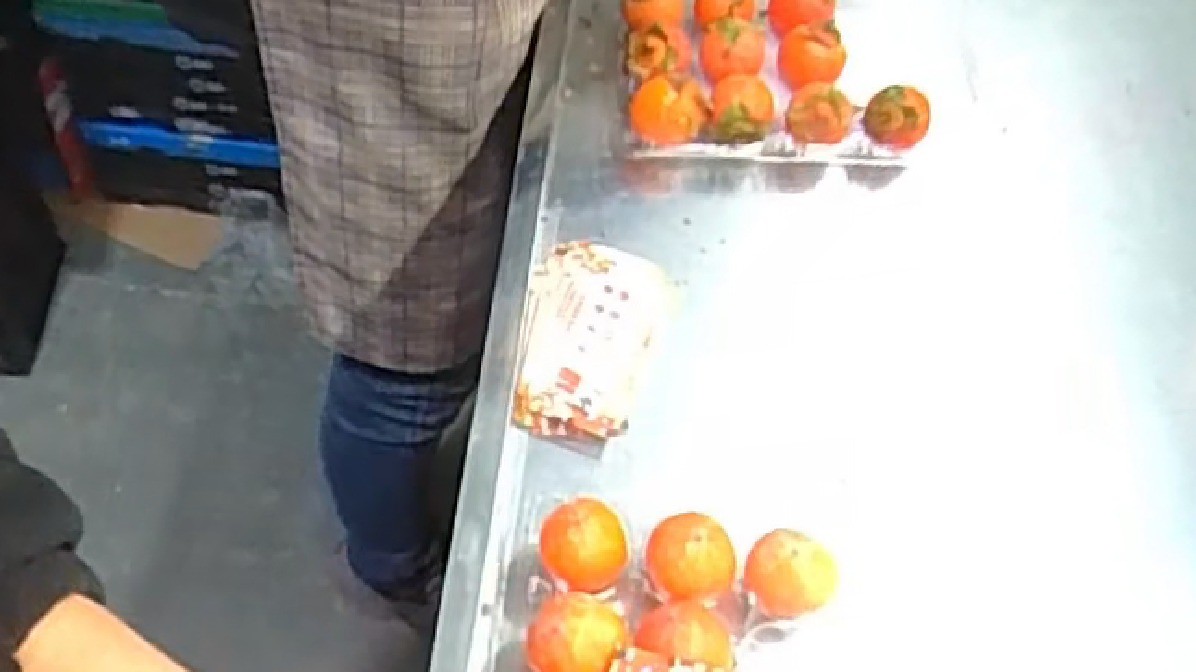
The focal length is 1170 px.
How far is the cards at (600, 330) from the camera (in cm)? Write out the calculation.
Edge pixels: (605, 246), (576, 441)
True size ≈ 10.7 cm
Apparent size = sqrt((605 - 576)^2 + (441 - 246)^2) = 197 px
Depth = focal length * true size / apparent size = 1170 * 10.7 / 197 = 63.5 cm
